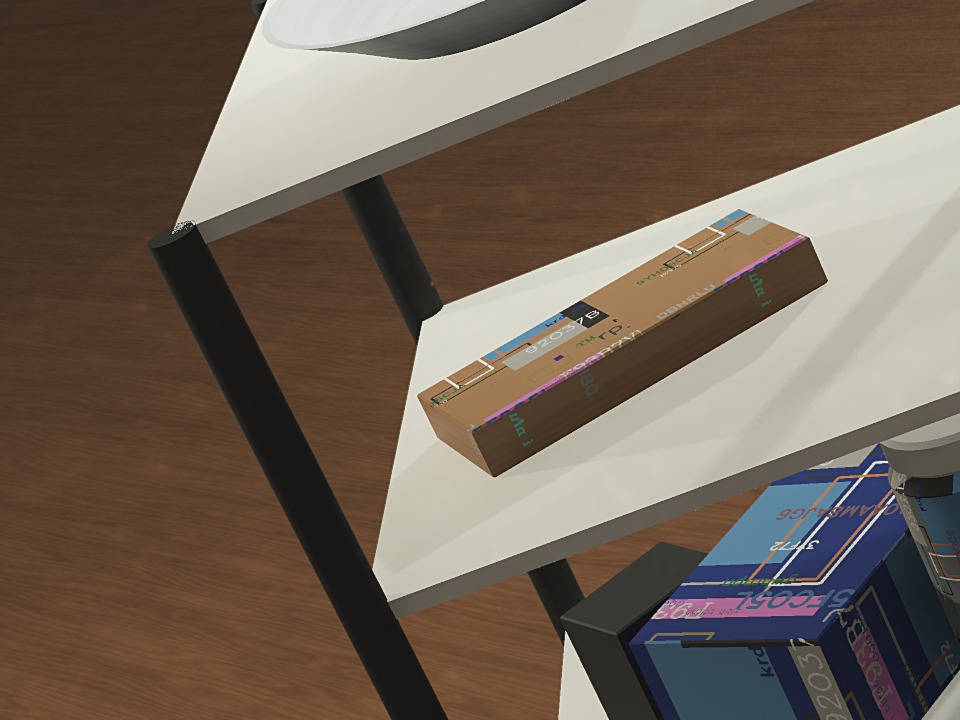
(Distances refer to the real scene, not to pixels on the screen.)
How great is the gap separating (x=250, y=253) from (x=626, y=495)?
6.740ft

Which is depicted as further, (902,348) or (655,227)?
(655,227)

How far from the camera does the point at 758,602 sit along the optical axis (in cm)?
119.9

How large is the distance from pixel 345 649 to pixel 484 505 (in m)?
1.101

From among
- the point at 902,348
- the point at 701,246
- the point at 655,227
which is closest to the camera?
the point at 902,348

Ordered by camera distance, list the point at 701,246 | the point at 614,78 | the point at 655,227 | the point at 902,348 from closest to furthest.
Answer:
1. the point at 614,78
2. the point at 902,348
3. the point at 701,246
4. the point at 655,227

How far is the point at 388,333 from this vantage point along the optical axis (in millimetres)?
2769

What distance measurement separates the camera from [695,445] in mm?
1120

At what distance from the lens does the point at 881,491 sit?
1.237 metres

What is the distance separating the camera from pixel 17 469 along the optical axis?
286.6cm

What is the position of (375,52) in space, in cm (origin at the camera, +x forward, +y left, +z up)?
(110.7, 3.6, 10.6)

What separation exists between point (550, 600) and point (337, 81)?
13.24 inches

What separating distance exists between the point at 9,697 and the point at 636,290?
1.299 m

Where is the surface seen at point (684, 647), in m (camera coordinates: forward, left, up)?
(1.198, -0.076, -0.107)

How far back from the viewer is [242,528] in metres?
2.516

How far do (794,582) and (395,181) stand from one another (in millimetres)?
1971

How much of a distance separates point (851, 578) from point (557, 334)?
14.2 cm

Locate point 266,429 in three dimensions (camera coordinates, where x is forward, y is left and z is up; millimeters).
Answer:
(1080, 72, -23)

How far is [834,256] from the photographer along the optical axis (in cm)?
121.9

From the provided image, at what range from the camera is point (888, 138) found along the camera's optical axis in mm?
1306

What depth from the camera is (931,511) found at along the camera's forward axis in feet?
3.734
